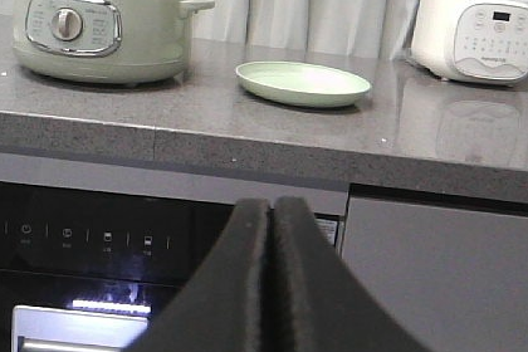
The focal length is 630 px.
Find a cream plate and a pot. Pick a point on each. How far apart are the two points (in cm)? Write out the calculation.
Cream plate: at (306, 77), depth ≈ 97.3 cm
Pot: at (79, 32), depth ≈ 77.1 cm
Gap across the image ≈ 29.2 cm
Depth gap = 97.3 - 77.1 = 20.2 cm
Total distance = √(gap across the image² + depth gap²) = √(29.2² + 20.2²) = 35.5 cm
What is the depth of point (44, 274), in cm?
75.2
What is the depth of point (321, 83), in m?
0.951
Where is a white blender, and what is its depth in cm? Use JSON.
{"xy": [479, 13], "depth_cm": 108.5}
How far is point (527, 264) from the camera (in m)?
0.739
